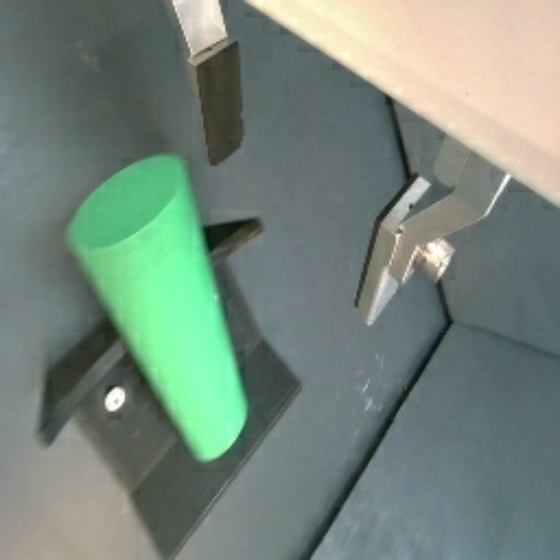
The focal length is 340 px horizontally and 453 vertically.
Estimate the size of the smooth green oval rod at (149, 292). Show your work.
Physical size ≈ 14.1 cm
Edges: (118, 174), (192, 451)
Size in the image = √((192 - 118)² + (451 - 174)²) = 287 px
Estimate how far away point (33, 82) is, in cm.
18.6
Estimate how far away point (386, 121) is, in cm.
33.4
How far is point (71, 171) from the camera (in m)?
0.197
